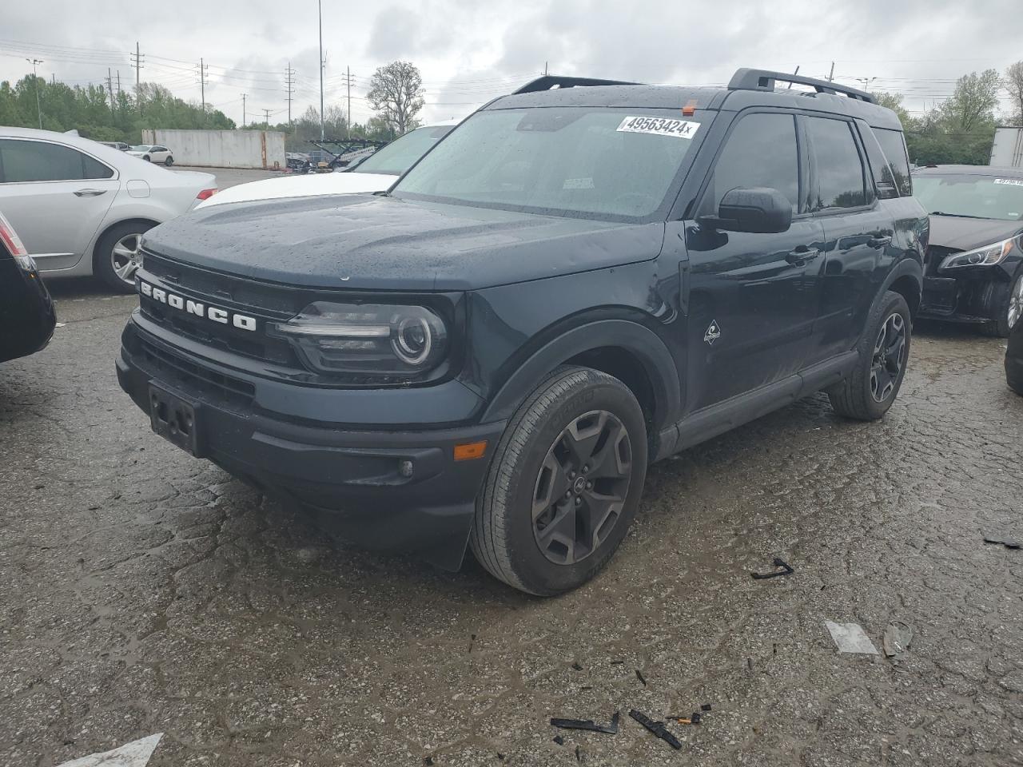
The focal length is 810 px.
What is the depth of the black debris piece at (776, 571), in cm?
316.6
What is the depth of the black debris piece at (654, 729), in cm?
227.0
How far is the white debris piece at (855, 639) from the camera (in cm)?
273.6
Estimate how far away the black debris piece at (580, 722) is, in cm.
226.6
